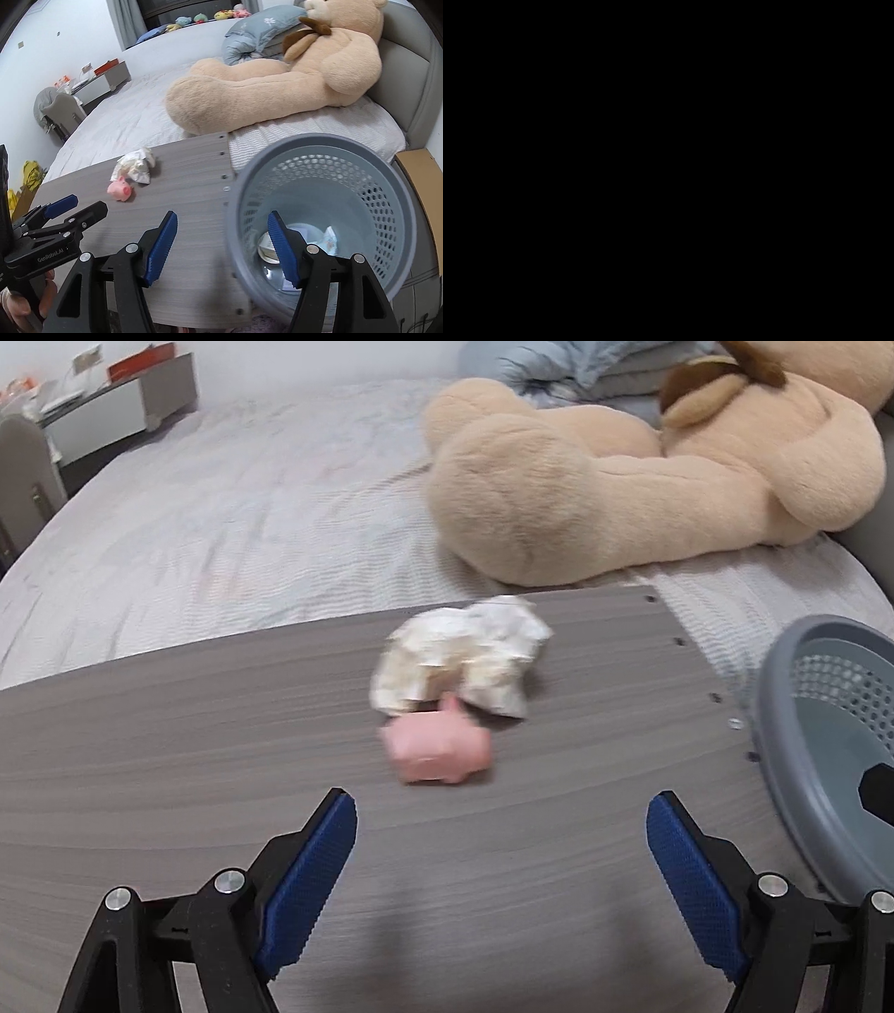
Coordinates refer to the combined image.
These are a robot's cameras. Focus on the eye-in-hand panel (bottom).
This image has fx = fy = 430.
Query: How much is the width of the small pink pig toy at [436, 747]? [cm]
Result: ~4.3 centimetres
Query: Determine the distance from the basket at [849, 745] to the grey wooden table at [149, 773]. [cm]
Result: ~58.0 centimetres
Query: How far into the scene is the small pink pig toy at [436, 747], counting from the camera? [cm]
Result: ~18.2 centimetres
